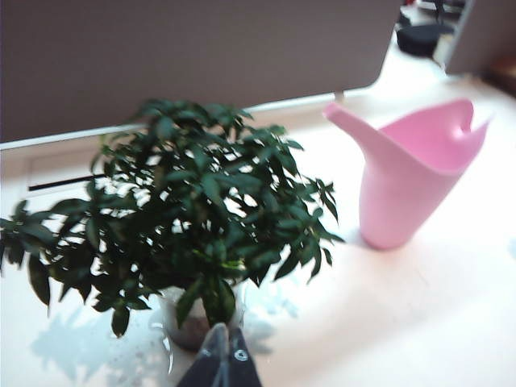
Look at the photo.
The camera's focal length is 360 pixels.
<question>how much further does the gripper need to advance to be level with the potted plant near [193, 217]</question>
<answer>In the pointing direction, the distance still to close between the jaws and the potted plant near [193, 217] is 12.6 cm.</answer>
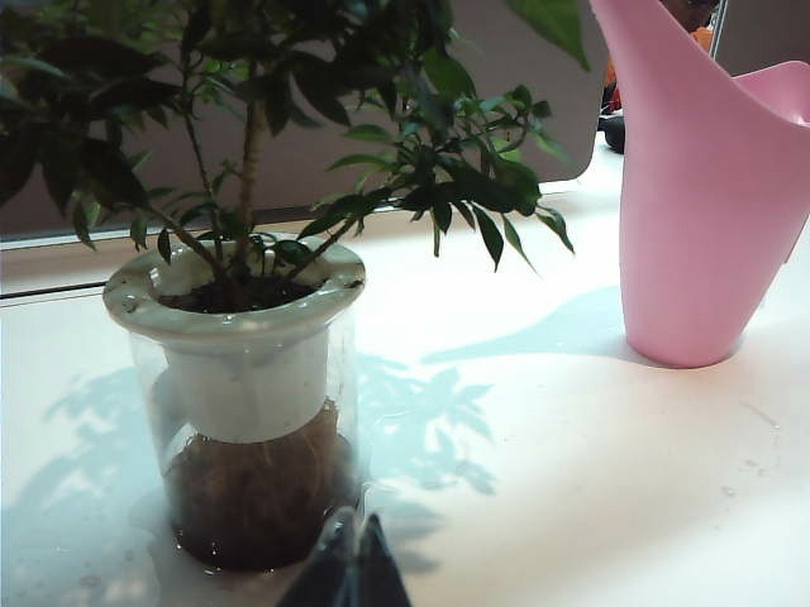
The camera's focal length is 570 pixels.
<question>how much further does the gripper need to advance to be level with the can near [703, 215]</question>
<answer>In the pointing direction, the distance still to close between the jaws and the can near [703, 215] is 29.2 cm.</answer>
